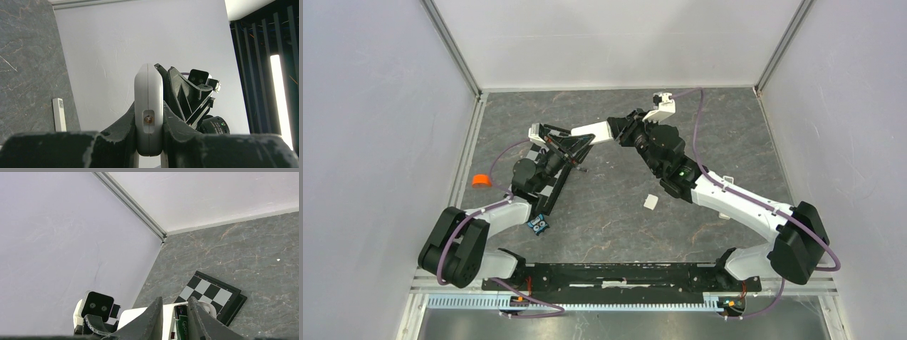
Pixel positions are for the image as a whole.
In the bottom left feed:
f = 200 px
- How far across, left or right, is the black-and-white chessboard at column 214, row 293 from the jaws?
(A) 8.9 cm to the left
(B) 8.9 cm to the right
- B
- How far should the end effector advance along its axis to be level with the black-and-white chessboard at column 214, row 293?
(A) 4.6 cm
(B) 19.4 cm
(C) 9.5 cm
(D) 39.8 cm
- B
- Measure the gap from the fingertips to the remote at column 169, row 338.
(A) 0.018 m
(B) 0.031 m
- B
